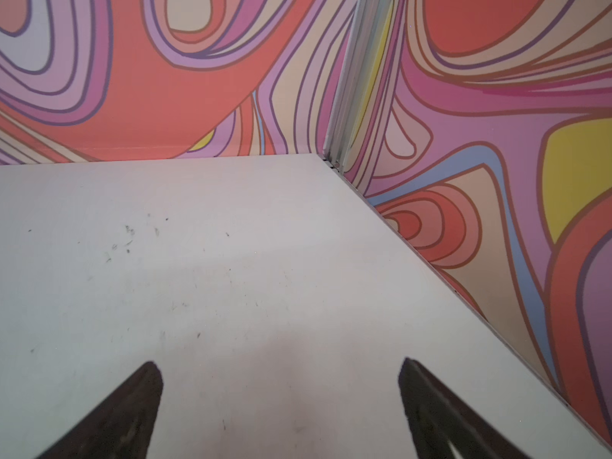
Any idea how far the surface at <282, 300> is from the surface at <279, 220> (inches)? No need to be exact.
4

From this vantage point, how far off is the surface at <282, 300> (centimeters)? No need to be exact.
23

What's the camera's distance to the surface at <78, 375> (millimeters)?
150

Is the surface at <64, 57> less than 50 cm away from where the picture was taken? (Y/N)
Y

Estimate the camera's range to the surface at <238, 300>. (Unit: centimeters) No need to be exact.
22

